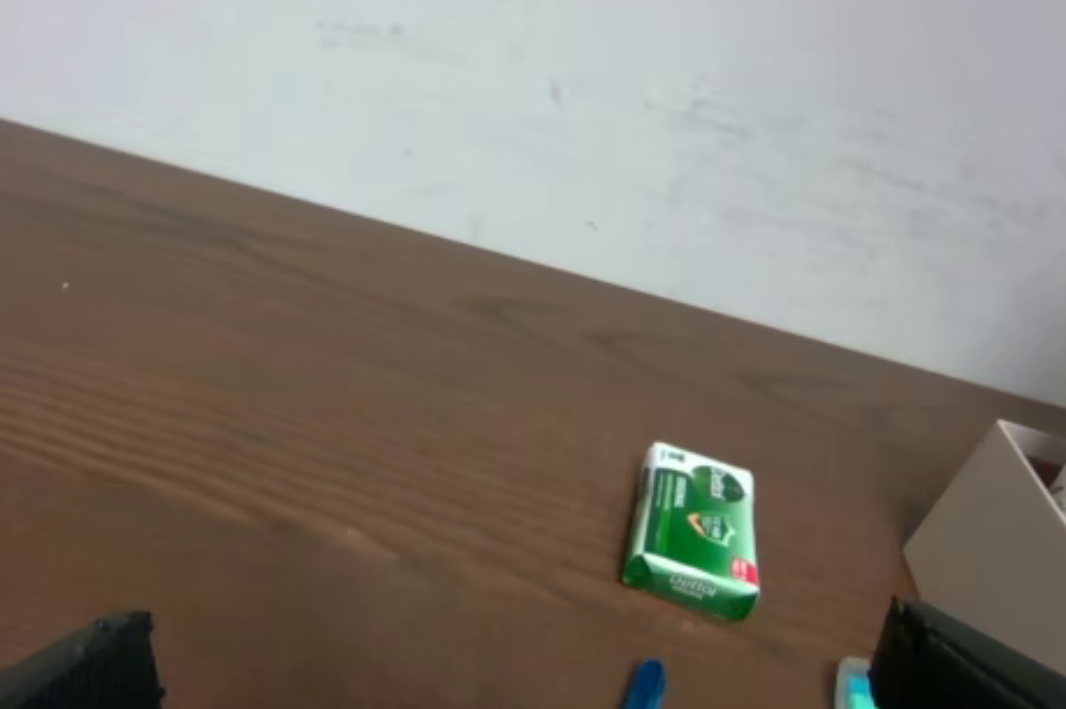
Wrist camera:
**Question:** Hey, how wide's the soap bar seen at <689, 554>?
(a) 87 millimeters
(b) 55 millimeters
**Answer:** b

